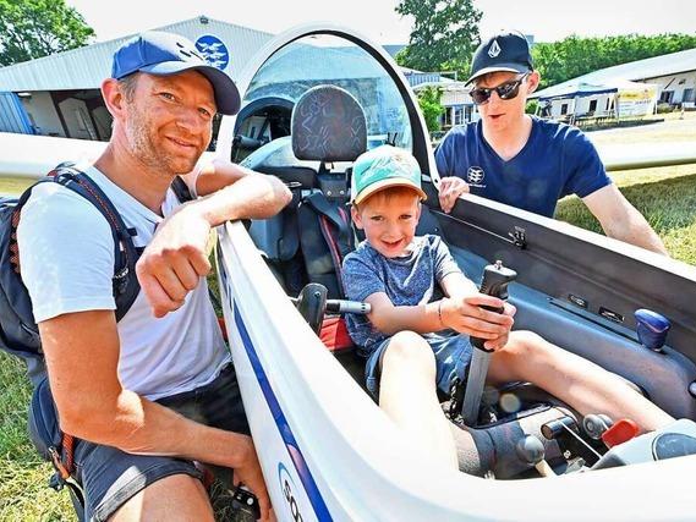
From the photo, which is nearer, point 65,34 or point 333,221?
point 333,221

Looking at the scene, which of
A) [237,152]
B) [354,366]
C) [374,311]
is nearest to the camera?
[374,311]

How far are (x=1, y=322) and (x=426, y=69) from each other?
176 feet

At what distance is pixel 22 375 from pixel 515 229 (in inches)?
107

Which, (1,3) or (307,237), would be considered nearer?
(307,237)

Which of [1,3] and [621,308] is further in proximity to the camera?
[1,3]

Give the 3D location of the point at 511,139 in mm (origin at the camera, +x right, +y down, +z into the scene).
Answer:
(858, -634, 2214)

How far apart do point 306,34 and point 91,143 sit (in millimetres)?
4774

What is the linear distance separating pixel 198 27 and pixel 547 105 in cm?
2541

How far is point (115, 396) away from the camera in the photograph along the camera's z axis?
95cm

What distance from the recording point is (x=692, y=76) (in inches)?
1370

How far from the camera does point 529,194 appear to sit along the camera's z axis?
2.17 metres

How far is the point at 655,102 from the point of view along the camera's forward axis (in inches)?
1257

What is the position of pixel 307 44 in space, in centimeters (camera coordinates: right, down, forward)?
(-24, -131, 258)

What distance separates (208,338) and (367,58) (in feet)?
6.39

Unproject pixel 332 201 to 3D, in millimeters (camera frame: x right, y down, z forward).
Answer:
(-82, -310, 2190)

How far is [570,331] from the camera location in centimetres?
151

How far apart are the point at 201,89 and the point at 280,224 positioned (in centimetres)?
100

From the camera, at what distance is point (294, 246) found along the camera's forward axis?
2162 millimetres

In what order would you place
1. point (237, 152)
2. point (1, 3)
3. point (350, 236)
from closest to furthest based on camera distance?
point (350, 236)
point (237, 152)
point (1, 3)

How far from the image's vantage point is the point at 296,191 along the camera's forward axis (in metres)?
2.29

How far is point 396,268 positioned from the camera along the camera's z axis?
60.5 inches

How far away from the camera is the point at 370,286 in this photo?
144 centimetres
